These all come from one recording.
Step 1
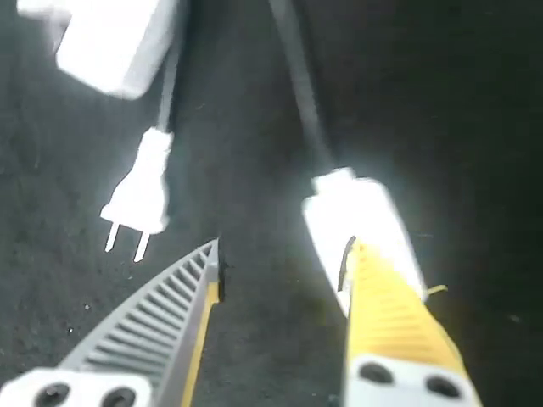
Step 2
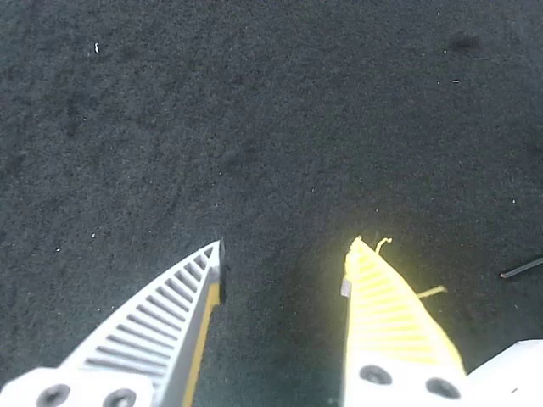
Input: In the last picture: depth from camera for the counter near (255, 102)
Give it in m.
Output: I'd say 0.237 m.
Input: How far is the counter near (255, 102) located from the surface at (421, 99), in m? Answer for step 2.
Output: They're about 0.108 m apart.
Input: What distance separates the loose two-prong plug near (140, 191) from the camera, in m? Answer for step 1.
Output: Estimated at 0.159 m.
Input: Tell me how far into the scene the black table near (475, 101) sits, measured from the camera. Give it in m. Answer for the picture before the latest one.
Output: Roughly 0.149 m from the viewpoint.
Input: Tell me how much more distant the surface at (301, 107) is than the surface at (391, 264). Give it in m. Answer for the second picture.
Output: My estimate is 0.039 m.
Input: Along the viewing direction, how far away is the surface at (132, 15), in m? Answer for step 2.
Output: Maybe 0.260 m.
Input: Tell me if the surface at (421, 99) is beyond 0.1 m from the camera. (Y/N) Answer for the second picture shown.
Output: Y
